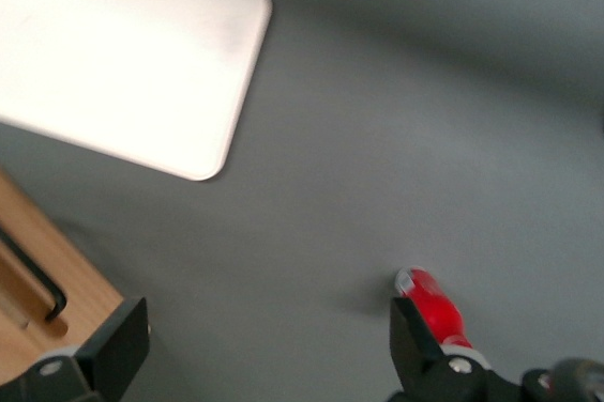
How do I reposition the tool tip sideways and up or down so it's aimed at the bottle at <433, 306> in mm?
=> 167mm to the right and 144mm down
how far forward must the claw go to be level with the bottle at <433, 306>
[mm]
=> 288mm
